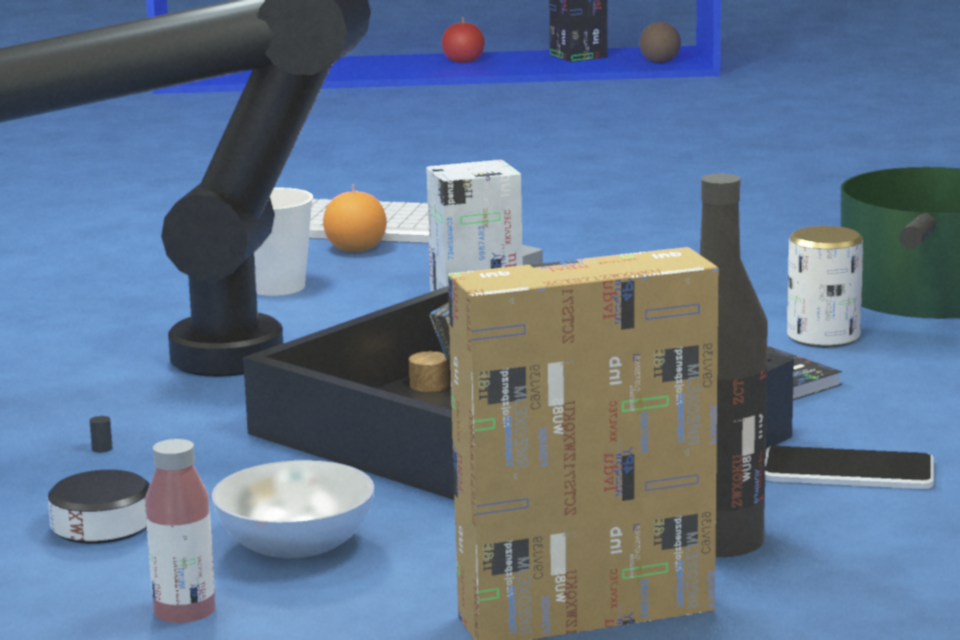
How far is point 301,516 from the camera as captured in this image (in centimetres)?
184.8

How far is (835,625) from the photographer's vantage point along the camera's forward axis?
1.647 meters

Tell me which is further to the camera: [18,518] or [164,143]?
[164,143]

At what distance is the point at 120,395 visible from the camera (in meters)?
2.166

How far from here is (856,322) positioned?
7.401 feet

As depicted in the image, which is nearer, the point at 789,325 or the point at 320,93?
the point at 789,325

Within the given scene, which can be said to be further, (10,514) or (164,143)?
(164,143)

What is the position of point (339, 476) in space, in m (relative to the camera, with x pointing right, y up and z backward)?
(-0.117, -0.130, -1.849)

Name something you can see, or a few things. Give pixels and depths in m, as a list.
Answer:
- box (473, 218): 2.313 m

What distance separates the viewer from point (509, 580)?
1.616 metres

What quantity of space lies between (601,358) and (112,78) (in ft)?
2.309

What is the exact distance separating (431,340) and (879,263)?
0.495 metres

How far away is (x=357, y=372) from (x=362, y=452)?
190 millimetres

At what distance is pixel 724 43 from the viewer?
379.2 centimetres

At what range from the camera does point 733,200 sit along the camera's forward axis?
1.704m

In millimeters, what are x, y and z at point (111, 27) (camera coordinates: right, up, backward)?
(-347, 276, -2095)

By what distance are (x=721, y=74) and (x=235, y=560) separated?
1.946 metres

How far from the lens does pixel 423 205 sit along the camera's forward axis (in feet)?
9.039
